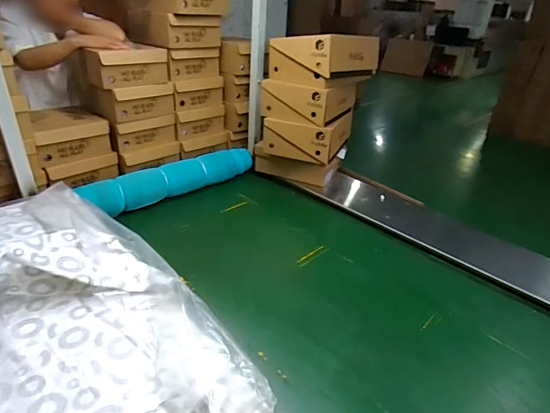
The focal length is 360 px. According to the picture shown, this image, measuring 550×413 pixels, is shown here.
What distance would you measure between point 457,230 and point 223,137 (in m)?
1.06

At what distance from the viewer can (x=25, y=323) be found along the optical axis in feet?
2.08

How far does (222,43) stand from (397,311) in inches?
48.28

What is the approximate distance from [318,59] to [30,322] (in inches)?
43.58

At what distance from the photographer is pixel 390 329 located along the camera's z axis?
89.7 cm

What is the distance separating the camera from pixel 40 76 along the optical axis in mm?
1414

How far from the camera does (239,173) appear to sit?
5.044ft

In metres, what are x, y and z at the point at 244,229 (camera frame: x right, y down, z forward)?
(-0.111, 0.084, 1.336)

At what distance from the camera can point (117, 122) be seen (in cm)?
128.1

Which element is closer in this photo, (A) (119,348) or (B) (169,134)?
(A) (119,348)

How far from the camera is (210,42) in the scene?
1.47m

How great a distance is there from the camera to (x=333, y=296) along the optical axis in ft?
3.59

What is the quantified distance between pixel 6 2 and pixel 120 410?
5.109 ft

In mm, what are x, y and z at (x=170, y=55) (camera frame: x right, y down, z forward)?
(-396, -570, 1375)

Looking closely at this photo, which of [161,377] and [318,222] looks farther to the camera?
[318,222]

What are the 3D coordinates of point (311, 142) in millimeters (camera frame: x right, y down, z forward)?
(138, -239, 1370)

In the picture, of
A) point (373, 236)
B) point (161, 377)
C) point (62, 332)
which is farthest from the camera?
point (373, 236)

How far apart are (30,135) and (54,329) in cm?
66.3

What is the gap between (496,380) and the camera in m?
0.77

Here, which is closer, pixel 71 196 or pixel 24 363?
pixel 24 363

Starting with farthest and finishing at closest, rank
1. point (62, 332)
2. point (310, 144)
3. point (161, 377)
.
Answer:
point (310, 144), point (62, 332), point (161, 377)

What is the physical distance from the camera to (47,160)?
1178 mm

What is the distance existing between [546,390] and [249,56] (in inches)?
56.35
